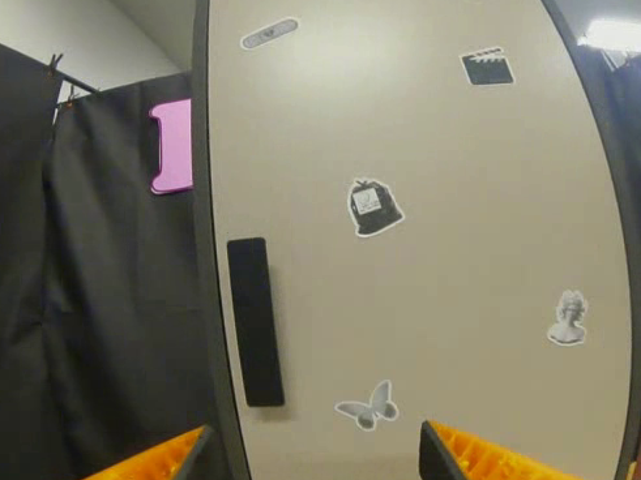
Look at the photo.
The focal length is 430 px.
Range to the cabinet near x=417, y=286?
~0.27 m
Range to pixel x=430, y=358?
~0.27 m
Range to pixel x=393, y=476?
~0.26 m
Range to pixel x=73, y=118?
~1.14 m
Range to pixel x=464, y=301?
~0.27 m
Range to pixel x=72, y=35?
~1.47 m
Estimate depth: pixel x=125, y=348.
~0.90 m
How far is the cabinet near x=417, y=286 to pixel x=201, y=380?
~0.79 m
